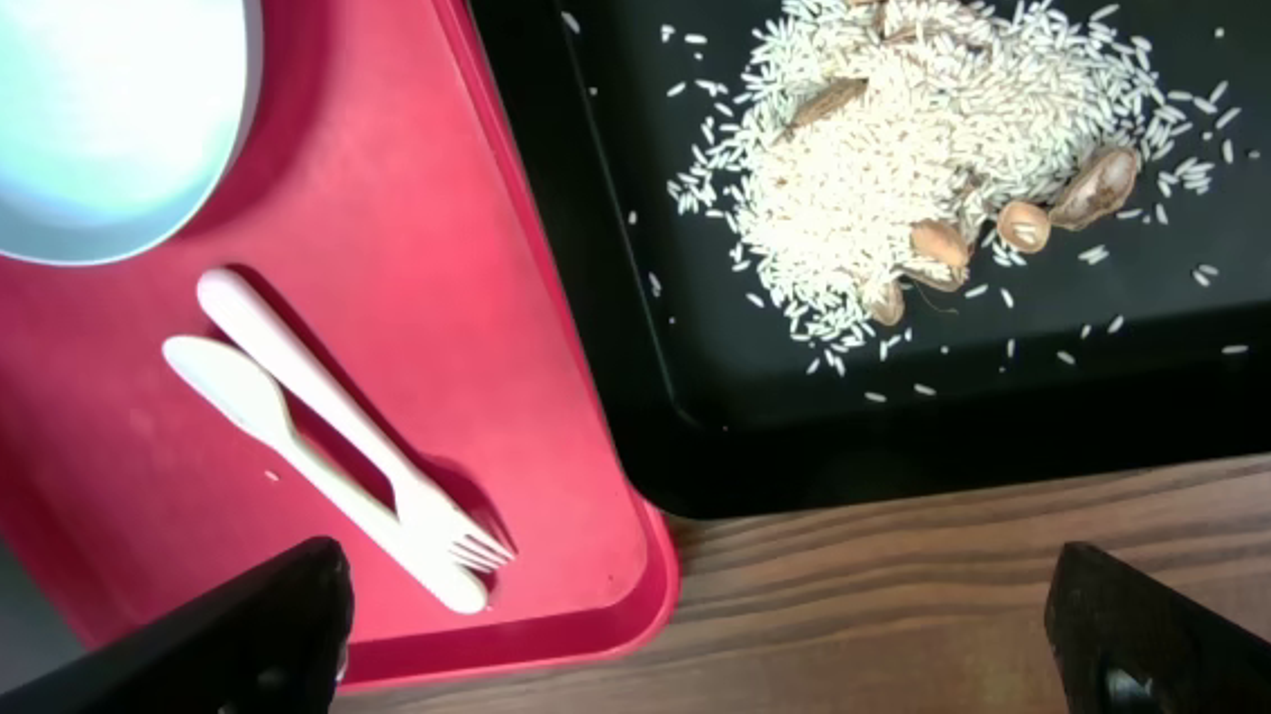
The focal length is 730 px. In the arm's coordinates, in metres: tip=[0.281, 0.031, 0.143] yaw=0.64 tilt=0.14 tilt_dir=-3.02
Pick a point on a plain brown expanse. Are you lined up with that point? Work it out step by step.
Plain brown expanse: pixel (863, 609)
Spot straight below the gripper: (759, 254)
Offset right in the image ≈ 0.045 m
Offset up in the image ≈ -0.143 m
Image right, in the arm's axes = (cos(yaw), sin(yaw)) = (cos(0.64), sin(0.64)) = (0.802, 0.597)
Image up, in the arm's axes = (-sin(yaw), cos(yaw)) = (-0.597, 0.802)
Move = offset right × image right + offset up × image up = 0.045 × (0.802, 0.597) + (-0.143) × (-0.597, 0.802) = (0.121, -0.088) m
Target = tip + move = (0.281, 0.031) + (0.121, -0.088) = (0.402, -0.057) m
Length of the move = √(0.121² + (-0.088)²) = 0.150 m
Lined up (within 0.02 m)? 0.150 ≥ 0.02, so no
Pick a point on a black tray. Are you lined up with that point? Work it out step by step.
Black tray: pixel (746, 436)
Spot straight below the gripper: (759, 254)
Offset right in the image ≈ -0.003 m
Offset up in the image ≈ -0.068 m
Image right, in the arm's axes = (cos(yaw), sin(yaw)) = (cos(0.64), sin(0.64)) = (0.802, 0.597)
Image up, in the arm's axes = (-sin(yaw), cos(yaw)) = (-0.597, 0.802)
Move = offset right × image right + offset up × image up = -0.003 × (0.802, 0.597) + (-0.068) × (-0.597, 0.802) = (0.038, -0.056) m
Target = tip + move = (0.281, 0.031) + (0.038, -0.056) = (0.319, -0.025) m
Length of the move = √(0.038² + (-0.056)²) = 0.068 m
Lined up (within 0.02 m)? 0.068 ≥ 0.02, so no
